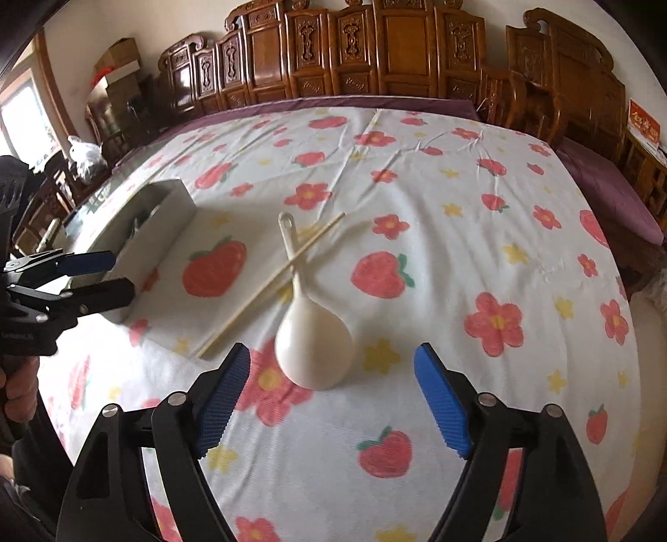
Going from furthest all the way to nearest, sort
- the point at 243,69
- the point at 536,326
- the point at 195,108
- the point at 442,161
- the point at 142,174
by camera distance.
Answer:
the point at 195,108 → the point at 243,69 → the point at 142,174 → the point at 442,161 → the point at 536,326

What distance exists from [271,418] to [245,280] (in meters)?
0.128

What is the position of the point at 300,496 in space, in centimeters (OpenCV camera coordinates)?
(-2.1, 14.0, 12.2)

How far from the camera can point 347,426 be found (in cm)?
14.9

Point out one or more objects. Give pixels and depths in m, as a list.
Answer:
- single chopstick [268,282]: 0.224 m
- strawberry tablecloth [459,200]: 0.261 m
- white spoon [313,342]: 0.166 m

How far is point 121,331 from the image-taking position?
0.218m

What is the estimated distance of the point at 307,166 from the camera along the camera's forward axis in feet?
1.123

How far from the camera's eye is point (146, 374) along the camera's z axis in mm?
185

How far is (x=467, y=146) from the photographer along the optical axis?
33.9cm

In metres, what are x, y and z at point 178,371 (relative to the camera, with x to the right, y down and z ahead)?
(-0.134, 0.079, 0.185)

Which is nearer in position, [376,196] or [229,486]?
[229,486]

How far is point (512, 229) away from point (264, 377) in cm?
28.1

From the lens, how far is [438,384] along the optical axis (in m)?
0.086

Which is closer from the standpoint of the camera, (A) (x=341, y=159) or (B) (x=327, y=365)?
(B) (x=327, y=365)

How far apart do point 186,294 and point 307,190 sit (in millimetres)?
188

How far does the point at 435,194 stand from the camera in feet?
0.886

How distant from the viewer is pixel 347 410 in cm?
15.6

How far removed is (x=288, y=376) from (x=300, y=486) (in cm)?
8.0
